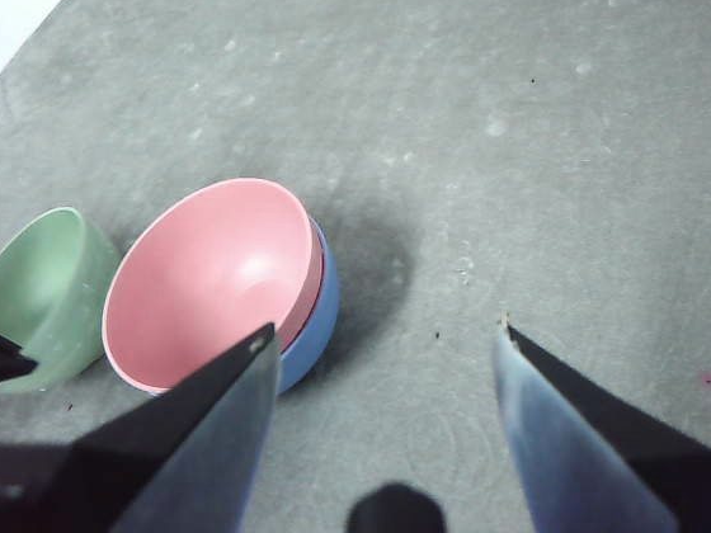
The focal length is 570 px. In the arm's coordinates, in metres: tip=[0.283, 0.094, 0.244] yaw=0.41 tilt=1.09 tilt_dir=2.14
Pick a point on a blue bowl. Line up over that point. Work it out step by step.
Blue bowl: pixel (305, 349)
Going straight down, the gripper lands: below the image
Error right in the image ≈ -0.097 m
Error up in the image ≈ 0.093 m
Image right, in the arm's axes = (cos(yaw), sin(yaw)) = (cos(0.41), sin(0.41)) = (0.917, 0.399)
Image up, in the arm's axes = (-sin(yaw), cos(yaw)) = (-0.399, 0.917)
Move = error right × image right + error up × image up = -0.097 × (0.917, 0.399) + 0.093 × (-0.399, 0.917) = (-0.126, 0.047) m
Goal = tip + move = (0.283, 0.094) + (-0.126, 0.047) = (0.157, 0.141) m
Distance to move = √((-0.126)² + 0.047²) = 0.134 m
Lined up before the move (within 0.02 m)? 0.134 ≥ 0.02, so no
